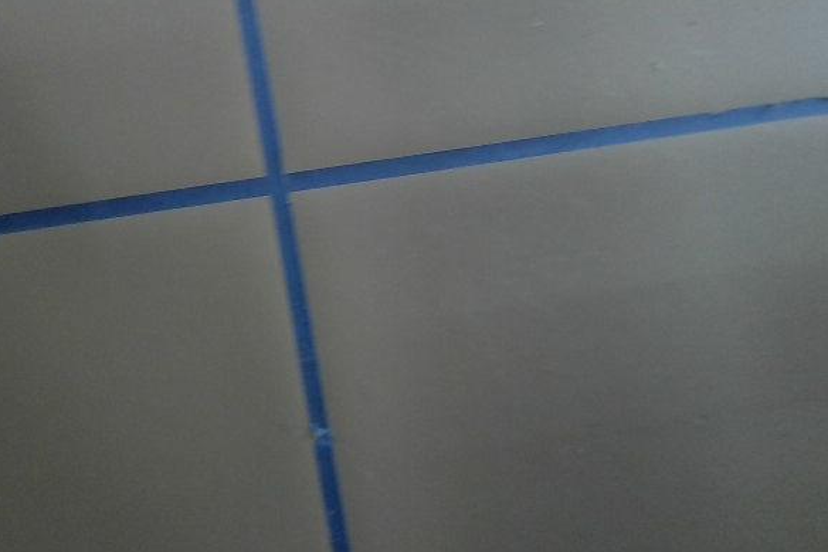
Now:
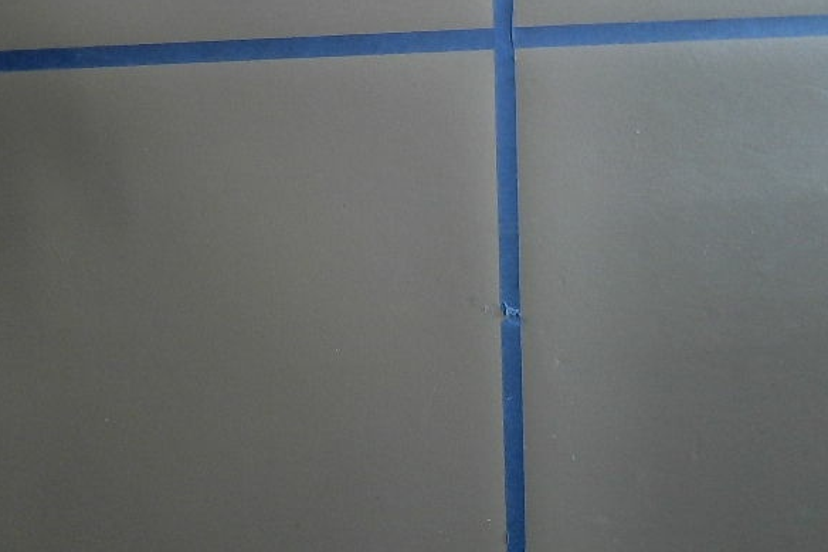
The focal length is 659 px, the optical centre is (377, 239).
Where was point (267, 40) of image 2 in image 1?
[57, 211]
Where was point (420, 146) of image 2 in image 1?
[213, 292]
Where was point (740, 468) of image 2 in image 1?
[555, 550]
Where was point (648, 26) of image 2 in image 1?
[408, 159]
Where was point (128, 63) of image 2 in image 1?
out of view
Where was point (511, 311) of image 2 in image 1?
[320, 432]
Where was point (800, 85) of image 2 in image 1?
[555, 196]
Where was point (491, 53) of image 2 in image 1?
[268, 198]
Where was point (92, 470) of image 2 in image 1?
out of view
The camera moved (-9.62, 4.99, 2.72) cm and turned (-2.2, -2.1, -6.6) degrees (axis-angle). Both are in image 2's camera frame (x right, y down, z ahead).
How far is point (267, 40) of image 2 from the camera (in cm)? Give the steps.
In image 1: (57, 211)
Lens distortion: small
With the camera's turn undone = (57, 211) rotated by (2.2, 2.1, 6.6) degrees = (92, 152)
Parallax in x = 92 - 267 = -175 px
Pixels from centre = 92 - 377 = -285 px
Depth = (focal length * move right - pixels from centre * move ahead) / parallax = (659 * (-9.62) - (-285) * 2.72) / (-175) = (-6339.58 - (-775.2)) / (-175) = -5564.38 / (-175) = 31.8 cm
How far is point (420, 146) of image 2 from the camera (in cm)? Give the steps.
In image 1: (213, 292)
Lens distortion: small
With the camera's turn undone = (213, 292) rotated by (2.2, 2.1, 6.6) degrees = (235, 249)
Parallax in x = 235 - 420 = -185 px
Pixels from centre = 235 - 377 = -142 px
Depth = (focal length * move right - pixels from centre * move ahead) / parallax = (659 * (-9.62) - (-142) * 2.72) / (-185) = (-6339.58 - (-386.24)) / (-185) = -5953.34 / (-185) = 32.2 cm
